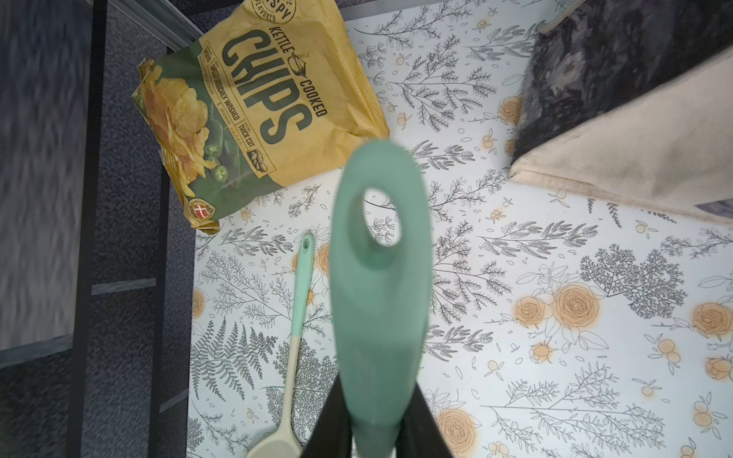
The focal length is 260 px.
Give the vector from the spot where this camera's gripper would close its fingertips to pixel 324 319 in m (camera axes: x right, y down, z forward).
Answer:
(-0.057, 0.055, 0.220)

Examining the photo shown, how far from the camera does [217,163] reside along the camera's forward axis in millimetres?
262

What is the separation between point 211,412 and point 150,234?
0.24 metres

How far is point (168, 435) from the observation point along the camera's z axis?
0.38m

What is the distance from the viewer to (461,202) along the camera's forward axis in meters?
0.28

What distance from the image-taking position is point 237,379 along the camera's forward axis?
337mm

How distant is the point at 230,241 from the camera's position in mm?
354

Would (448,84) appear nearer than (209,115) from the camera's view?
No

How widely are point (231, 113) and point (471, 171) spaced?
10.03 inches

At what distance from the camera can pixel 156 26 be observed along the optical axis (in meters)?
0.35

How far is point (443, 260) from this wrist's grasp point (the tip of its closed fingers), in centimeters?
20.8

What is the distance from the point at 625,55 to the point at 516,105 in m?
0.09

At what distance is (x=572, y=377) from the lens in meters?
0.25

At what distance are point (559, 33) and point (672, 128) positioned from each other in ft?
0.49

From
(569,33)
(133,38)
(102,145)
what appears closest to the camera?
(569,33)

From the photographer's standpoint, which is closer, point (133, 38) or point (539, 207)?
point (539, 207)

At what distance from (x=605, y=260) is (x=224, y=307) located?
0.45 meters

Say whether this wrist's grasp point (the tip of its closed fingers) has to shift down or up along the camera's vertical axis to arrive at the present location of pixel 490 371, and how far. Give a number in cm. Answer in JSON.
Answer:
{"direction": "down", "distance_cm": 9.1}

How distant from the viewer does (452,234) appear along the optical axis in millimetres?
285

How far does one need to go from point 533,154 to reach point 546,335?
0.17 m

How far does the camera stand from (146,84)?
0.839ft

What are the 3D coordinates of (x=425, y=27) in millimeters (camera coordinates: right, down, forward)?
(66, -223, 305)

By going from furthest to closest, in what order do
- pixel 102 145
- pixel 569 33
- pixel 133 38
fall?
pixel 133 38
pixel 102 145
pixel 569 33

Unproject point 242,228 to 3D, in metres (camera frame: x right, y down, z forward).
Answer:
(-0.175, 0.001, 0.350)

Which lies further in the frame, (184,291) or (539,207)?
(184,291)

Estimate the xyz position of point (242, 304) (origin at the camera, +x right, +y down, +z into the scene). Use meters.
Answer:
(-0.171, 0.096, 0.343)

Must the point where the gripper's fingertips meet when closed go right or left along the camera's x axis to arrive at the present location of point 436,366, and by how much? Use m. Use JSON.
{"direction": "right", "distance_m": 0.072}
